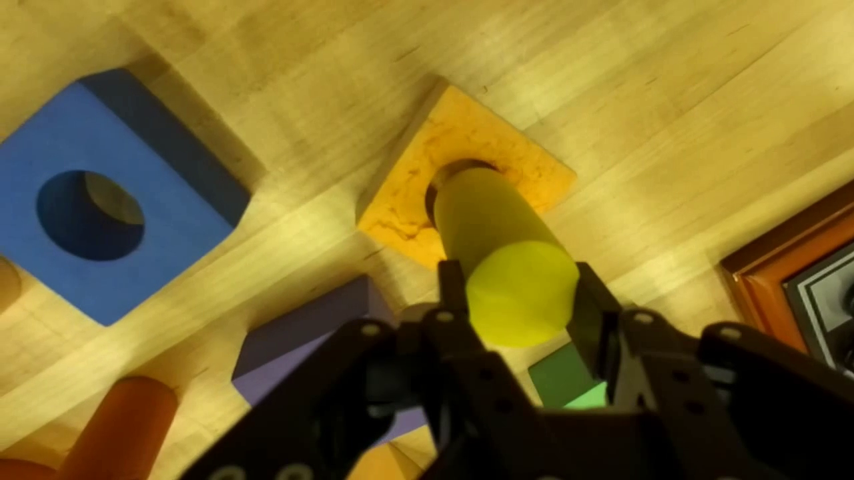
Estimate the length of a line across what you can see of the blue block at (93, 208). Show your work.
Physical size ~ 8.3 cm
Opposite edges: (27, 271), (183, 125)
Size in the image = sqrt((183 - 27)**2 + (271 - 125)**2) = 214 px
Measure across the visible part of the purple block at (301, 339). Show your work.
Physical size ~ 8.0 cm
Opposite edges: (232, 380), (380, 293)
Size in the image = sqrt((380 - 232)**2 + (380 - 293)**2) = 172 px
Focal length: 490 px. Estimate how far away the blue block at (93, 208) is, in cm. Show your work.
Depth = focal length * physical size / size in the image = 490 * 8.3 / 214 = 19.0 cm
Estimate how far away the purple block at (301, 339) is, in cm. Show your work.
Depth = focal length * physical size / size in the image = 490 * 8.0 / 172 = 22.8 cm
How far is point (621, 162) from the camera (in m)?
0.243
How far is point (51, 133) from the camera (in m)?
0.173
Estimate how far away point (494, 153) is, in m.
0.212
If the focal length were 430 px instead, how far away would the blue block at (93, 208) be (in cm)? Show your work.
Depth = focal length * physical size / size in the image = 430 * 8.3 / 214 = 16.7 cm
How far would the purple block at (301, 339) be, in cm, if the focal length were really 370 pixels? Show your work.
Depth = focal length * physical size / size in the image = 370 * 8.0 / 172 = 17.2 cm
